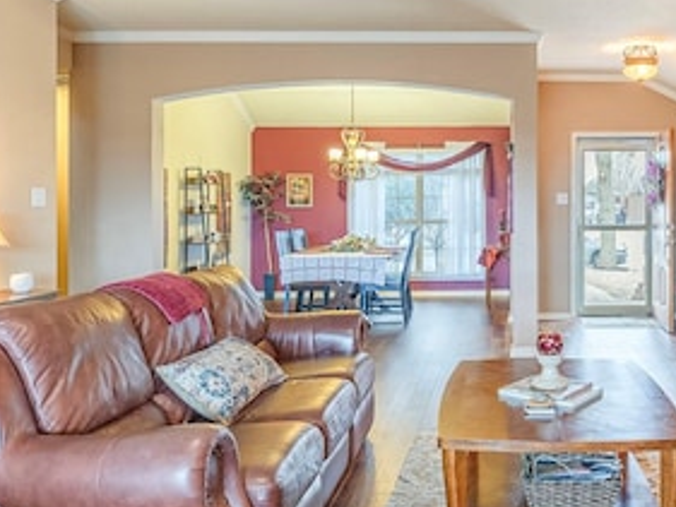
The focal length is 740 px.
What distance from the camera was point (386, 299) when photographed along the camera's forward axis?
8.95 meters

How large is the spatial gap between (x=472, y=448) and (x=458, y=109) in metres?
7.50

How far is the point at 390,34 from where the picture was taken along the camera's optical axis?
5944 mm

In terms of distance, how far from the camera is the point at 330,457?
307cm

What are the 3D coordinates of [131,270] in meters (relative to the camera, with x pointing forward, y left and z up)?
(6.55, 1.66, -0.10)

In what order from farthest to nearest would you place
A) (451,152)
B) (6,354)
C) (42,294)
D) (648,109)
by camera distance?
(451,152) → (648,109) → (42,294) → (6,354)

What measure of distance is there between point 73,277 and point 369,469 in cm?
375

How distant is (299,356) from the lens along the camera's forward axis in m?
4.06

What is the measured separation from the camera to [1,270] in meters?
5.03

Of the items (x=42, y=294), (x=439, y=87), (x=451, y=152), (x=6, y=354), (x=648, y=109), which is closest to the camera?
(x=6, y=354)

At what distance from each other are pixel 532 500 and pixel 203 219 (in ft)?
21.8

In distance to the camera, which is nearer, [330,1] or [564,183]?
[330,1]

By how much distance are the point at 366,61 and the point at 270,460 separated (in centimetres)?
424

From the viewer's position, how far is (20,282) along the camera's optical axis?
174 inches

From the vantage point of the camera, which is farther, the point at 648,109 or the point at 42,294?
the point at 648,109

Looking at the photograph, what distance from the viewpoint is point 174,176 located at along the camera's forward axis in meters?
8.28

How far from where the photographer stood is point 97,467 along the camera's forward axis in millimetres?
2190

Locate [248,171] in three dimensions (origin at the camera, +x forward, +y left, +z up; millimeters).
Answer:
(10417, 1161, 1152)

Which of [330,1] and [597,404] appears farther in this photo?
[330,1]

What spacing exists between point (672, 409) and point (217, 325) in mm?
2020

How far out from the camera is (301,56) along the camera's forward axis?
6141mm

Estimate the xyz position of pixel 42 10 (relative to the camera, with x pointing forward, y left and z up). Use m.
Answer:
(5.17, 1.94, 1.64)

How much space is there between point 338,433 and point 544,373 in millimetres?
882
